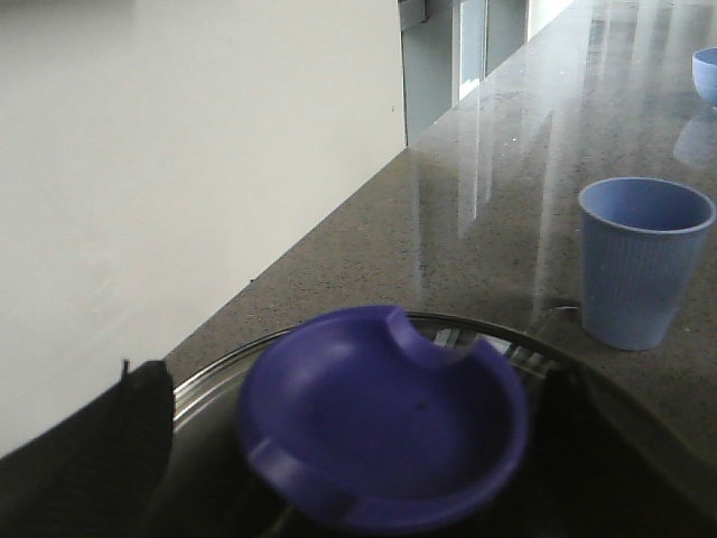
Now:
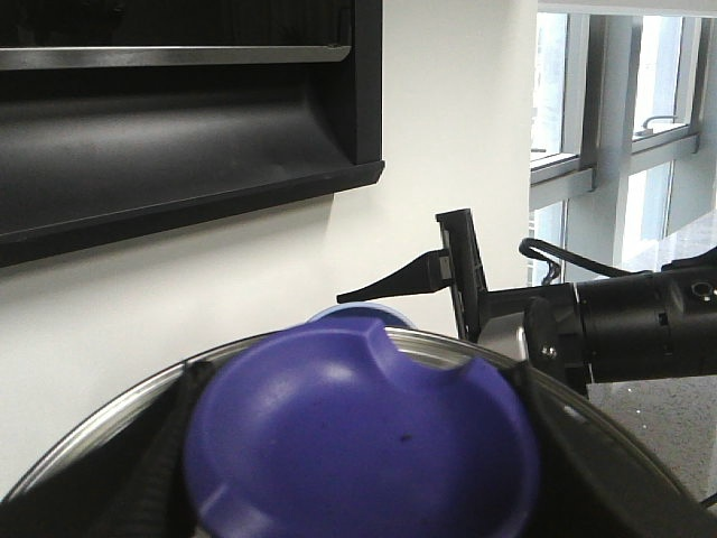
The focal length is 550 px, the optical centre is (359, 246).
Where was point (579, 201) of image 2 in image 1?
[413, 33]
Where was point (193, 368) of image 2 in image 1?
on the gripper
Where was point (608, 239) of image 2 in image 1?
[447, 77]
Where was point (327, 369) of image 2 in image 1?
moved
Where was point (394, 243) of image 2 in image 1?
[248, 38]
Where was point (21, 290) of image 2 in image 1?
out of view
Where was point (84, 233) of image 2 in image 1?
out of view
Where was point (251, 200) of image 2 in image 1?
out of view
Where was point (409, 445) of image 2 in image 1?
moved
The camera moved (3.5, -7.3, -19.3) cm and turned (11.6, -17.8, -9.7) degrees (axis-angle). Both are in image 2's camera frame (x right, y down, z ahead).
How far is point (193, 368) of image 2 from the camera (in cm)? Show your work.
Match in image 1: it moves with the camera, so can't triangulate
Depth by eye ≈ 9.5 cm
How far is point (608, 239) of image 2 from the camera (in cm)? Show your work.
Match in image 1: (447, 77)
Lens distortion: small
Without the rotation = (447, 77) rotated by (-11.6, 17.8, 9.7) degrees = (651, 215)
Disparity in x = 651 - 608 = 43 px
Pixels from centre = 651 - 359 = 292 px
Depth = (focal length · move right - pixels from centre · move ahead) / disparity = (550 · 3.5 - 292 · (-19.3)) / 43 = (1925 - (-5635.6)) / 43 = 7560.6 / 43 = 175.8 cm
